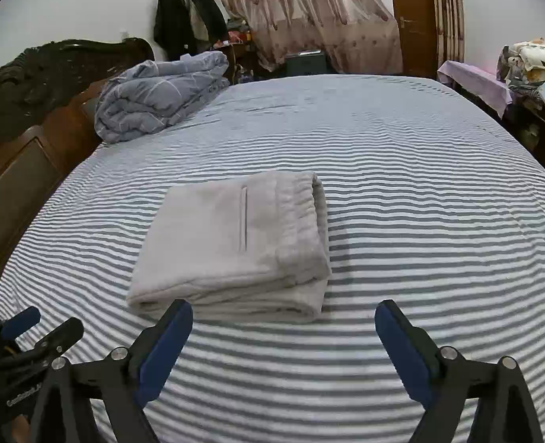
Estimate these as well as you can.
Relative to the surface at (372,323), how far back does the surface at (335,29) sit, in m? A rough figure will do. Answer in JSON.
=> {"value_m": 2.15}
Relative to the surface at (226,211), how far back does the surface at (464,114) sit, in m? A rough figure will do. Answer in JSON.
=> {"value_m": 0.31}
Relative to the surface at (465,232), how far back does the surface at (293,150) sit, in m? A rough figure will do. Answer in JSON.
=> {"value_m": 0.25}
